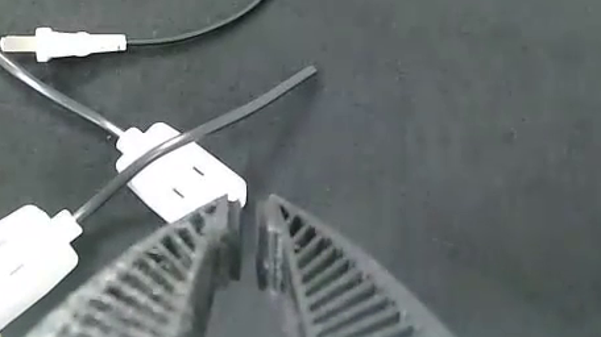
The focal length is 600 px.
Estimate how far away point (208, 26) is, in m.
0.283
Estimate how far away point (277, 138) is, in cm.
26.2
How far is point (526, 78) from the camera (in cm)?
27.8
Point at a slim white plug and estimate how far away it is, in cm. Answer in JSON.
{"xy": [66, 44], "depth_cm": 26.2}
